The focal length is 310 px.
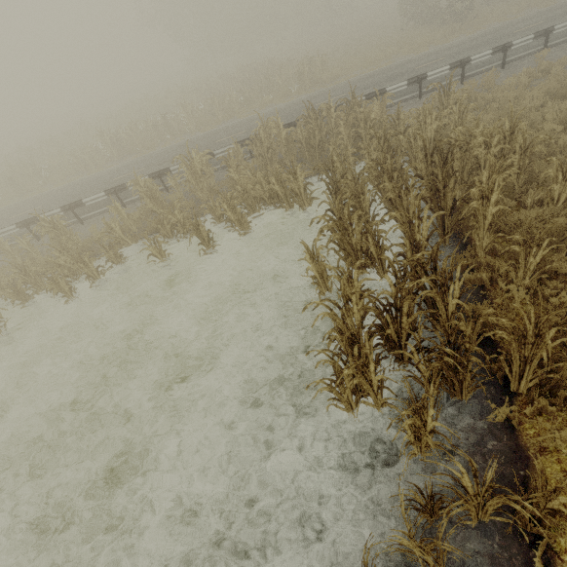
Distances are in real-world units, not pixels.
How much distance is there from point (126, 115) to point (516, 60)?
108ft

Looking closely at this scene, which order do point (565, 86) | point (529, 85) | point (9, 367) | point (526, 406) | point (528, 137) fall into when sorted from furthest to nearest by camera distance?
point (529, 85) > point (565, 86) > point (9, 367) > point (528, 137) > point (526, 406)

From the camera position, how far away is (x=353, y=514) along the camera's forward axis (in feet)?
13.5

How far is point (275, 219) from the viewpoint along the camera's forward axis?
11.0 metres

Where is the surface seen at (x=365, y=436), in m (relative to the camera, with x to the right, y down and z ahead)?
(1.27, 2.35, 4.76)

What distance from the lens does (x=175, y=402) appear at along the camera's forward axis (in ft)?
21.9

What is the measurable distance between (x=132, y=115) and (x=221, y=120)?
16672 millimetres

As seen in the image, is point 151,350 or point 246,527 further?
point 151,350

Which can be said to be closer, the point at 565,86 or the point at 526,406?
the point at 526,406

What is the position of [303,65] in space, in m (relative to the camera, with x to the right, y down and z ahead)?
(1.37, -14.58, 20.80)

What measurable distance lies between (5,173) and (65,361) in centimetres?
2362

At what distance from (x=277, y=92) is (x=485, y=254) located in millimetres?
21918

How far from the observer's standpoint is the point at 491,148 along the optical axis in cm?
713

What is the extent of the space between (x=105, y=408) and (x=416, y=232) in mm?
7610

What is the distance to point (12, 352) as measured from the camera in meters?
9.75

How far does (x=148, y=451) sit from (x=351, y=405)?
404 centimetres

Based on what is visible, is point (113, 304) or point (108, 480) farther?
point (113, 304)

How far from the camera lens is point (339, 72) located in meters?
22.2

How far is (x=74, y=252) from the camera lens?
10846 mm

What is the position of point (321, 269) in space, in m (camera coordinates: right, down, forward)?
(0.81, -0.30, 6.51)

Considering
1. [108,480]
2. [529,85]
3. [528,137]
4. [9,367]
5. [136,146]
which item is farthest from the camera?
[136,146]

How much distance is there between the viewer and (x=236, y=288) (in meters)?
8.89
